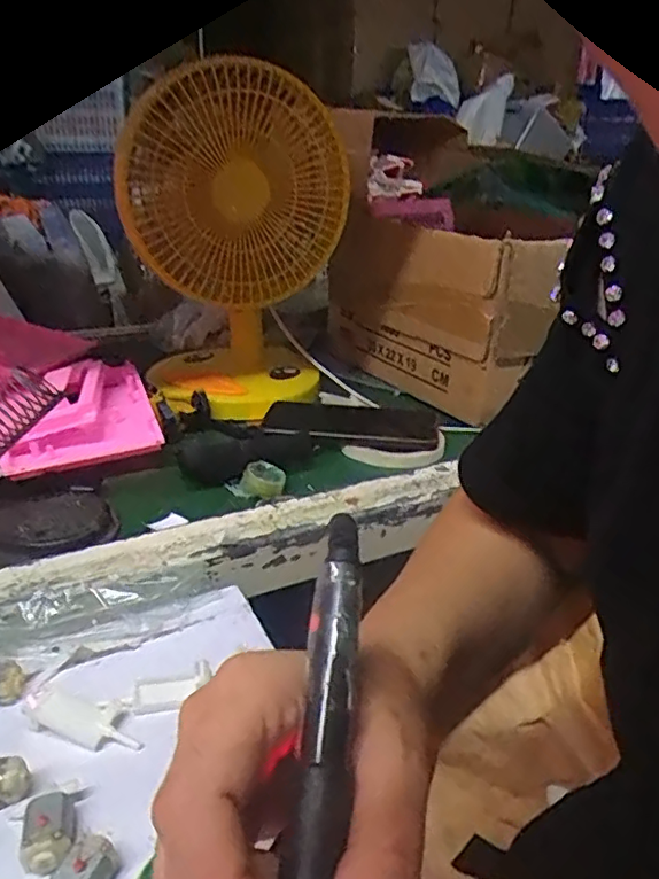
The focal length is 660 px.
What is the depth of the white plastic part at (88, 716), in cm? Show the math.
Edges: (24, 705), (142, 746)
True size ~ 6.3 cm
Size in the image = sqrt((142 - 24)**2 + (746 - 705)**2) = 125 px
Distance = focal length * true size / size in the image = 660 * 6.3 / 125 = 33.3 cm
